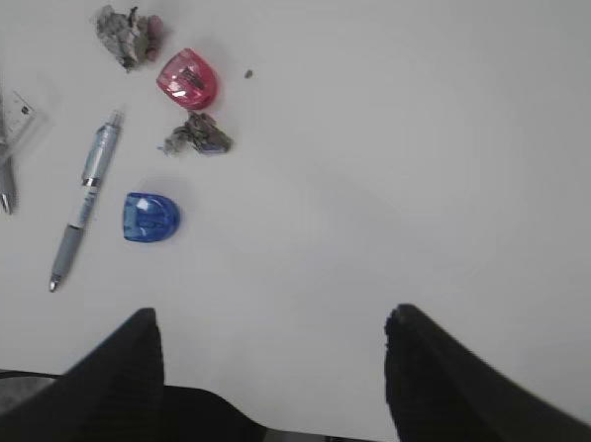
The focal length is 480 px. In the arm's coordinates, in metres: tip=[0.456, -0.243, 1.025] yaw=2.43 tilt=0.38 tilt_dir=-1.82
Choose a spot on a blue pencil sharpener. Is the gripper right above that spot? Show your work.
Blue pencil sharpener: pixel (149, 215)
Going straight down, the gripper lands at: (323, 225)
Gap right in the picture ≈ -0.127 m
Gap up in the picture ≈ 0.008 m
Picture right, in the arm's axes = (cos(yaw), sin(yaw)) = (cos(2.43), sin(2.43)) = (-0.757, 0.653)
Picture up, in the arm's axes = (-sin(yaw), cos(yaw)) = (-0.653, -0.757)
Move = gap right · picture right + gap up · picture up = -0.127 · (-0.757, 0.653) + 0.008 · (-0.653, -0.757) = (0.091, -0.089) m
Goal = tip + move = (0.456, -0.243) + (0.091, -0.089) = (0.547, -0.332) m
Length of the move = √(0.091² + (-0.089)²) = 0.127 m
Lined up (within 0.02 m)? 0.127 ≥ 0.02, so no
